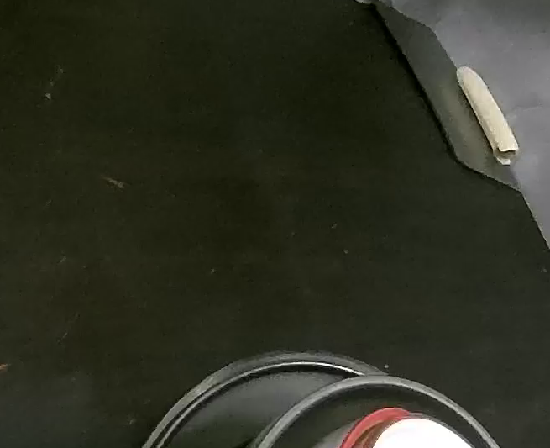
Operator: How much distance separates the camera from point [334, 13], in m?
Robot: About 0.468 meters.
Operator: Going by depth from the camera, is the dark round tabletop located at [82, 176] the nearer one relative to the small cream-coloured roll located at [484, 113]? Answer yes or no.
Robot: yes
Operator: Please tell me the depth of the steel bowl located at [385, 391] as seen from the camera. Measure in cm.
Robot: Depth: 17.3 centimeters.
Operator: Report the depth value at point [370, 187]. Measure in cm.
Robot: Maybe 35.5 centimeters.
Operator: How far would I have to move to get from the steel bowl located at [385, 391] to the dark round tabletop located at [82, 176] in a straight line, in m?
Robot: Best guess: 0.149 meters.
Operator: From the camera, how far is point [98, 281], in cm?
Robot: 22.4 centimeters.
